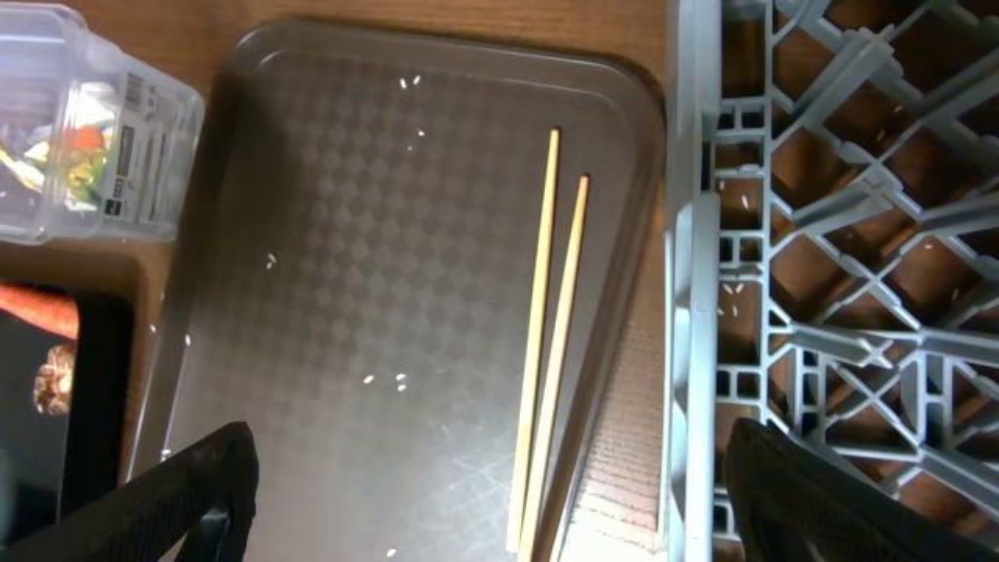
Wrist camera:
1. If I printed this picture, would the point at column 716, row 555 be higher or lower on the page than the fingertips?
In the picture, the point at column 716, row 555 appears lower than the fingertips.
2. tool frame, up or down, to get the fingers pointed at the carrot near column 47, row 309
It's down in the gripper's frame.
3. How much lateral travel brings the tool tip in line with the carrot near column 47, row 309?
My estimate is 0.327 meters to the left.
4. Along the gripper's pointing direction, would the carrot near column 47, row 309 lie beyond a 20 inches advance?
No
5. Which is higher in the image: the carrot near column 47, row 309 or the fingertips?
In the image, the carrot near column 47, row 309 appears higher than the fingertips.
